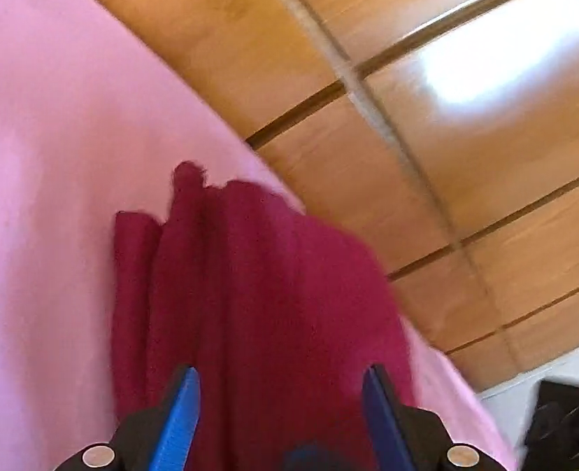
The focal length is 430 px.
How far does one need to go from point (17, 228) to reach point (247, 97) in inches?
15.71

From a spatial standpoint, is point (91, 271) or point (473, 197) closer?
point (91, 271)

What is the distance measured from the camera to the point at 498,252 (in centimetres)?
77.6

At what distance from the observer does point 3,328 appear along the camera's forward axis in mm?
148

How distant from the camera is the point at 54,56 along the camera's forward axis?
0.27m

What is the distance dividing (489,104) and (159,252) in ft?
1.73

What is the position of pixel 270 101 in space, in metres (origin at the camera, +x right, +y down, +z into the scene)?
(-0.024, -0.173, 0.536)

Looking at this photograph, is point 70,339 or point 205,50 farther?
point 205,50

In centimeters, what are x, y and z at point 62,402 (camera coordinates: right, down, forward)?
(-9.7, 6.9, 15.5)

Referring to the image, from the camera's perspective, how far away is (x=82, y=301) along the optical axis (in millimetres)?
194

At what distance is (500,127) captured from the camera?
58.3 cm

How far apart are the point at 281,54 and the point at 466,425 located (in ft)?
2.60

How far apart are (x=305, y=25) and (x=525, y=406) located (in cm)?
130.1

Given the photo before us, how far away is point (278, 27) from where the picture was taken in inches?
18.41

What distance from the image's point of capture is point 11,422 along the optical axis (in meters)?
0.13

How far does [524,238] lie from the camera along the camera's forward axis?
752 millimetres

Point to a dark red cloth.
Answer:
(256, 292)

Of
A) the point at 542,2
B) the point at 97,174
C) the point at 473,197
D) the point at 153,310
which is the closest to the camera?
the point at 153,310
